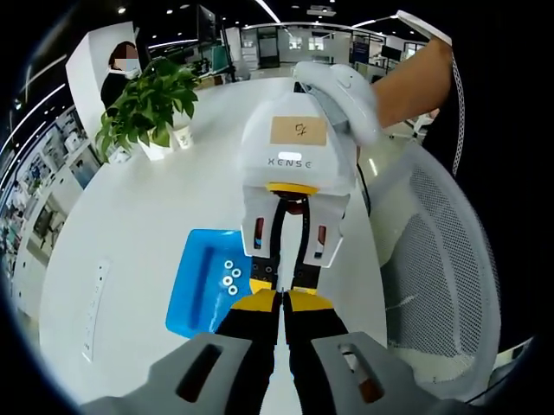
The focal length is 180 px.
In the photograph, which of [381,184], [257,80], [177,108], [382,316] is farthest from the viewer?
[257,80]

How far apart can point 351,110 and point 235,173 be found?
0.392 m

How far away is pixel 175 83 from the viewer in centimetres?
36.5

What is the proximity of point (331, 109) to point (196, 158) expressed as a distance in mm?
518

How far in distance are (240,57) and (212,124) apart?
17.531 feet

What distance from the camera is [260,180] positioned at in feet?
0.284

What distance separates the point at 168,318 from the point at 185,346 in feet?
0.672

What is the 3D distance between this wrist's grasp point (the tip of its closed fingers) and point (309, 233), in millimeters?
52

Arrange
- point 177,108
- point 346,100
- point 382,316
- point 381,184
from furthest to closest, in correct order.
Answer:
point 177,108 > point 381,184 > point 382,316 > point 346,100

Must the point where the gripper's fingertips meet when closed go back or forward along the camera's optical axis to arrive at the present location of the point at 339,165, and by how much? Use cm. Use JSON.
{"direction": "back", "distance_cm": 3.8}

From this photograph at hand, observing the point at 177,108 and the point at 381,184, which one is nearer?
the point at 381,184

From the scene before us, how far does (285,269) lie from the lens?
279 millimetres

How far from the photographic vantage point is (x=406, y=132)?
1.936 metres

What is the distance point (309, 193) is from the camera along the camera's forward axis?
8.9cm

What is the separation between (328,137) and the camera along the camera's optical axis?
7.6 cm

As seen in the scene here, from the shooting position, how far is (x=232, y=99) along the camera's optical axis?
0.890 m

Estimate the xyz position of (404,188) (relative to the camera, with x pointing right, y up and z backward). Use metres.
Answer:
(0.233, 0.038, -0.286)

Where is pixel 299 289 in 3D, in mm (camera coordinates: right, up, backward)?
(17, -69, -146)

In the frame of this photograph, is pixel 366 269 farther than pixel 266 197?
Yes

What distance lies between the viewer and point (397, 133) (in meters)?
1.915

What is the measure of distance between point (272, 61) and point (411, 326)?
20.497 feet

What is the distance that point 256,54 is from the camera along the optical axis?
3.981 metres

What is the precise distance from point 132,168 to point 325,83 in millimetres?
752

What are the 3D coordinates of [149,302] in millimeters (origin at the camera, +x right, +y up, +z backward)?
(-238, -169, -236)

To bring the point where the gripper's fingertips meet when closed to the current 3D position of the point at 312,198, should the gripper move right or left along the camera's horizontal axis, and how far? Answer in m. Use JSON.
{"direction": "right", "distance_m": 0.021}

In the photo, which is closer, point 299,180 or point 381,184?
point 299,180

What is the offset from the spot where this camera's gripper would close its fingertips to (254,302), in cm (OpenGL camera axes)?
(-1.8, 0.6, 2.3)
